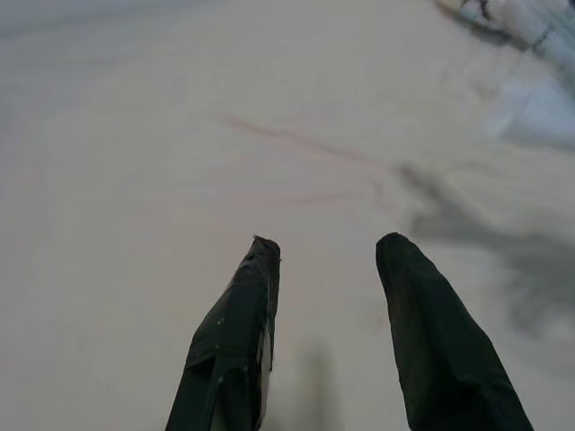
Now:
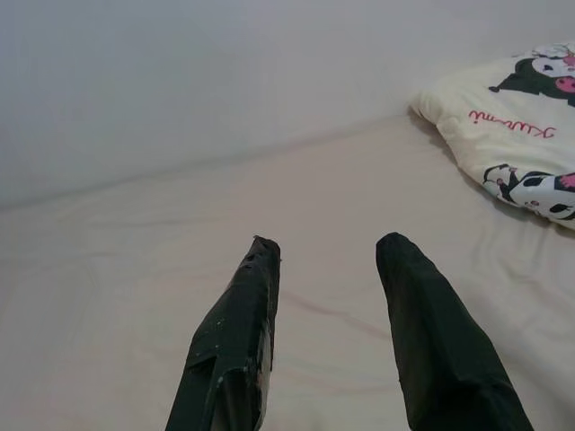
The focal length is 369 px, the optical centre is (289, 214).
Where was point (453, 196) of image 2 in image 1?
[426, 27]
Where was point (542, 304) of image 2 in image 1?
[514, 116]
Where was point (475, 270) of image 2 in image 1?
[443, 90]
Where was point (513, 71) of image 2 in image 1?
out of view
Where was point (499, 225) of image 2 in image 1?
[476, 50]
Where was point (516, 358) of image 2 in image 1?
[479, 164]
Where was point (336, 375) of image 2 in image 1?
[275, 189]
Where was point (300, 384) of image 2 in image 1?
[234, 199]
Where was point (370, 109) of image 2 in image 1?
out of view
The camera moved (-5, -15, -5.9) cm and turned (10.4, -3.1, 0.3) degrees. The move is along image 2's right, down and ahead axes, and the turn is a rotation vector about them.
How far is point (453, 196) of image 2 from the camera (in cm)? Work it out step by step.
Same point in image 1: (426, 27)
Lens distortion: small
Without the rotation = (426, 27) rotated by (-10.4, 3.1, -0.3) degrees = (438, 101)
Shift in y = 101 − 196 = -95 px
Pixels from centre = 101 − 214 = -113 px
Depth = (focal length × move down − pixels from centre × move ahead) / shift = (369 × (-15) − (-113) × (-5.9)) / (-95) = (-5535 − 666.7) / (-95) = -6201.7 / (-95) = 65.3 cm
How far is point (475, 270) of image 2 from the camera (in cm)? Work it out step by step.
Same point in image 1: (443, 90)
Lens distortion: small
Without the rotation = (443, 90) rotated by (-10.4, 3.1, -0.3) degrees = (459, 158)
Shift in y = 158 − 270 = -112 px
Pixels from centre = 158 − 214 = -56 px
Depth = (focal length × move down − pixels from centre × move ahead) / shift = (369 × (-15) − (-56) × (-5.9)) / (-112) = (-5535 − 330.4) / (-112) = -5865.4 / (-112) = 52.4 cm
